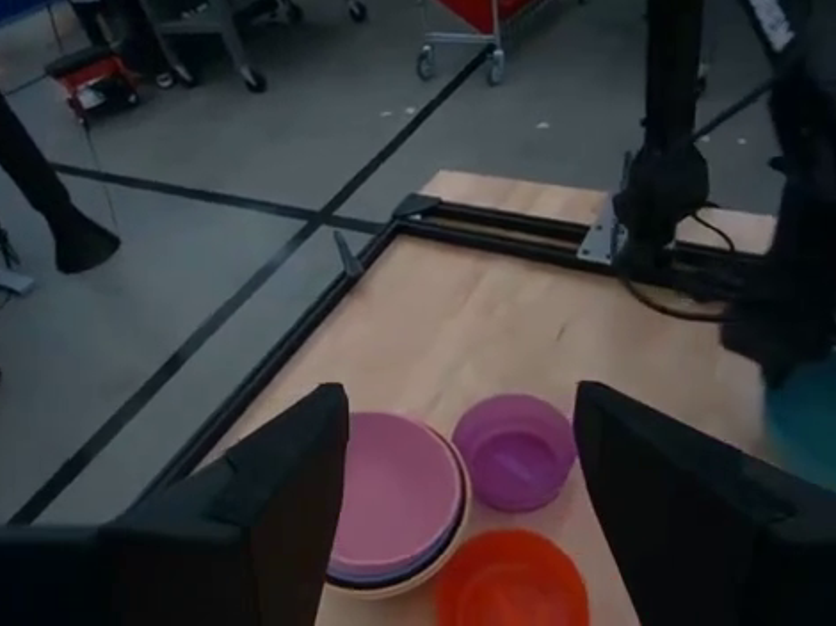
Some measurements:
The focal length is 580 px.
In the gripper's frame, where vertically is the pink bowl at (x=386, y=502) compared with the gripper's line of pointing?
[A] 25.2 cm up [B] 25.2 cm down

B

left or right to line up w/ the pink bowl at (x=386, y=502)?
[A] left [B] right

A

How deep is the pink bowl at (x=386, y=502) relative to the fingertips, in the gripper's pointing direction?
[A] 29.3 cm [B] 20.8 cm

A

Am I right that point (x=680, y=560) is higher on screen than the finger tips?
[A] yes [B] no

B

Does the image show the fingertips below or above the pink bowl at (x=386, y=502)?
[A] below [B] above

B

